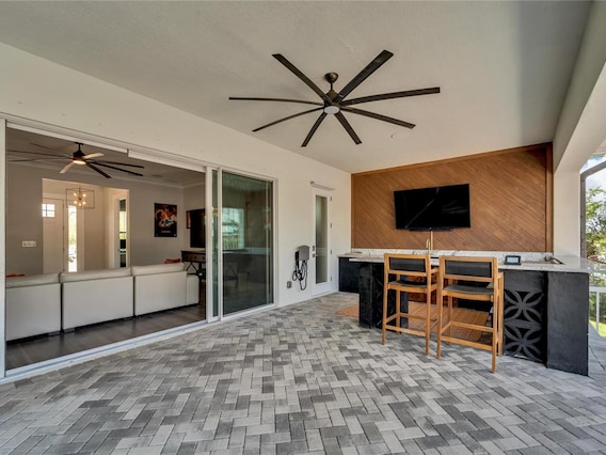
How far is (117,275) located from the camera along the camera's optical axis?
13.7ft

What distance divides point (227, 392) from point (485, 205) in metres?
5.15

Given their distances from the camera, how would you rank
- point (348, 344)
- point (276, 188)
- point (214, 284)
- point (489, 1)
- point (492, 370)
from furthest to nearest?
point (276, 188) > point (214, 284) > point (348, 344) > point (492, 370) > point (489, 1)

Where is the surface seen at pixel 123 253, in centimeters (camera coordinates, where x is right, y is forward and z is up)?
(-440, 723, -64)

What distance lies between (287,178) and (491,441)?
430cm

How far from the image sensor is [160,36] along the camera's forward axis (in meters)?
2.28

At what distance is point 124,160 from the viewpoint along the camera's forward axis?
5.70 m

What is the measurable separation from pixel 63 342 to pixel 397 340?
12.5 ft

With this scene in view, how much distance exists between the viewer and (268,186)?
490 cm

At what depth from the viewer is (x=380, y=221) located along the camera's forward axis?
20.9 ft

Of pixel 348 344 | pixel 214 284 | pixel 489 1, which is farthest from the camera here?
pixel 214 284

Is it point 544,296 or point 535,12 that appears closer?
point 535,12

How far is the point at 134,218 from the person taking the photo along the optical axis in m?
7.12

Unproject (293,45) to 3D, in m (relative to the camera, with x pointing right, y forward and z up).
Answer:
(-0.07, 2.31, 1.46)

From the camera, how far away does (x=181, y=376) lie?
251cm

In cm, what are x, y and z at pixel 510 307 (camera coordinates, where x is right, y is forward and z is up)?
(212, 285, -81)

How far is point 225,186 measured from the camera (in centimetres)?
417

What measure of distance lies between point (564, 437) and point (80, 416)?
3081 mm

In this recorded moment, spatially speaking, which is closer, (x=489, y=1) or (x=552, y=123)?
(x=489, y=1)

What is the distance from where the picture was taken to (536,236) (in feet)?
15.4

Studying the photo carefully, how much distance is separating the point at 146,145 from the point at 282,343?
2.68 metres

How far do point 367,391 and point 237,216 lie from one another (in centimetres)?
297

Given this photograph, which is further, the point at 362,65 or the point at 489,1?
the point at 362,65
